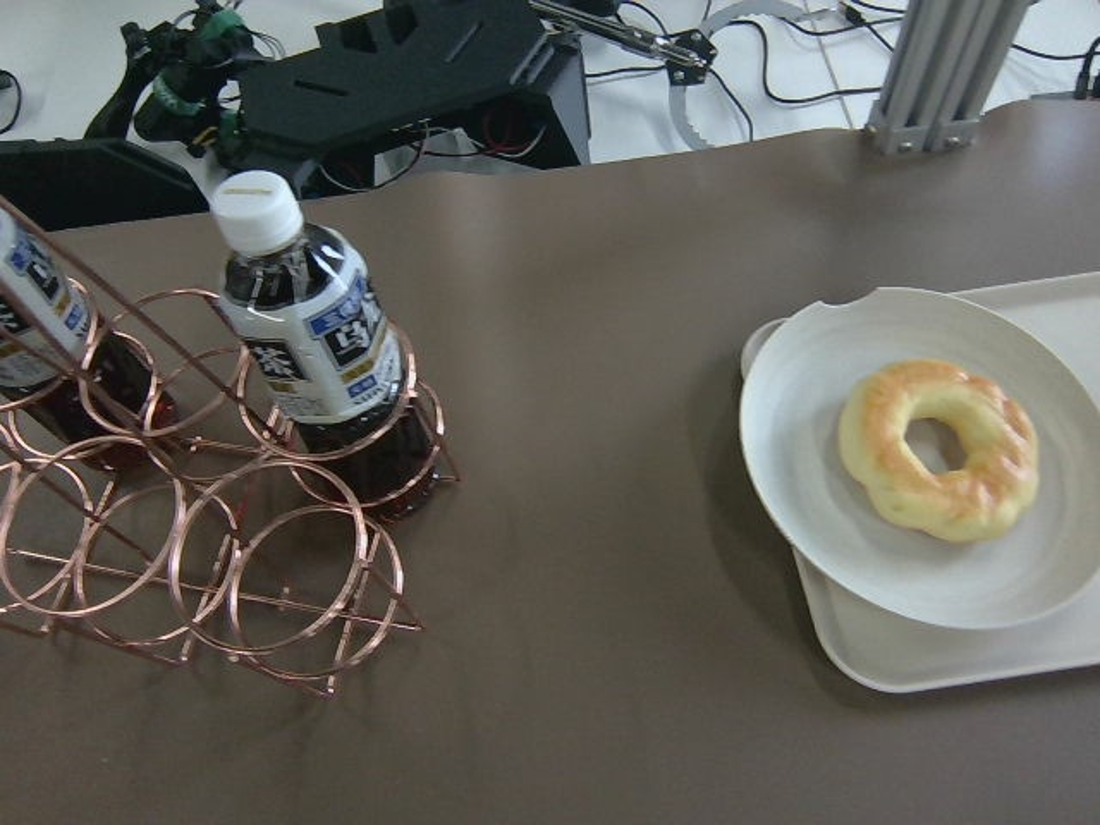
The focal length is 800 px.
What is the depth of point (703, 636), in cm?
42.4
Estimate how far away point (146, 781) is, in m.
0.415
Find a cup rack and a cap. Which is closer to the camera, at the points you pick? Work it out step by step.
Cup rack: pixel (227, 545), depth ~ 46.8 cm
Cap: pixel (253, 205), depth ~ 31.7 cm
Depths: 31.7 < 46.8
Closer to the camera: cap
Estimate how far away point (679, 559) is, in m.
0.443
